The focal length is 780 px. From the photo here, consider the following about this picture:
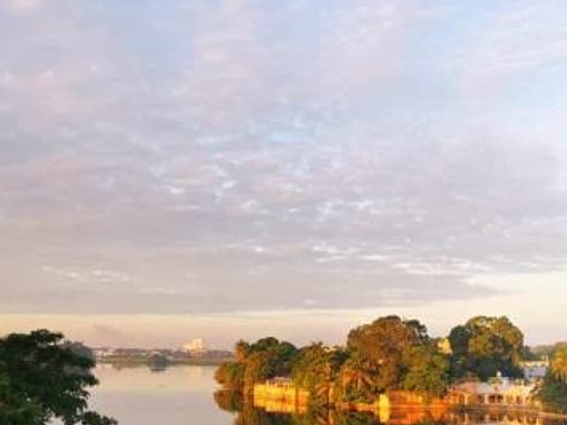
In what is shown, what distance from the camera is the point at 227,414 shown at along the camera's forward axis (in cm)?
7610

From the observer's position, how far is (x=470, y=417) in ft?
234

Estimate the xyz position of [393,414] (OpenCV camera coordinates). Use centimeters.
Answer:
(1082, 1969, 7519)

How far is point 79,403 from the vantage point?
71.6 ft

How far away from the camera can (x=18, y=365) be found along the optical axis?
22102 millimetres

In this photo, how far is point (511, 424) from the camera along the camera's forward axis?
65582 mm

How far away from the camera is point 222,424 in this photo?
2617 inches

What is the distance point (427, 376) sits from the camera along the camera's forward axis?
254 ft

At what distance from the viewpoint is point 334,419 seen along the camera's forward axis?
7131 centimetres

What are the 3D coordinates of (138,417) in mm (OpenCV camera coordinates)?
(-12986, 18469, 70083)

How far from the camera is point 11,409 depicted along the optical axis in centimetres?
1300
